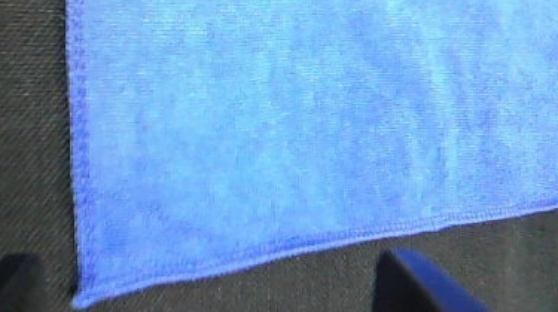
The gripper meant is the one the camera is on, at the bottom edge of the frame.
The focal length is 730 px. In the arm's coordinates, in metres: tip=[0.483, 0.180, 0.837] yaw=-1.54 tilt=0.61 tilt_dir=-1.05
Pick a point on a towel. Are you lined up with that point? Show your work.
Towel: pixel (362, 11)
Where the gripper would land, going straight down: (8, 192)
Gap right in the image ≈ 0.141 m
Gap up in the image ≈ 0.057 m
Image right, in the arm's axes = (cos(yaw), sin(yaw)) = (cos(-1.54), sin(-1.54)) = (0.031, -1.000)
Image up, in the arm's axes = (-sin(yaw), cos(yaw)) = (1.000, 0.031)
Move = gap right × image right + gap up × image up = 0.141 × (0.031, -1.000) + 0.057 × (1.000, 0.031) = (0.061, -0.139) m
New position = tip + move = (0.483, 0.180) + (0.061, -0.139) = (0.544, 0.041) m
Length of the move = √(0.061² + (-0.139)²) = 0.152 m
Lined up (within 0.02 m)? 0.152 ≥ 0.02, so no
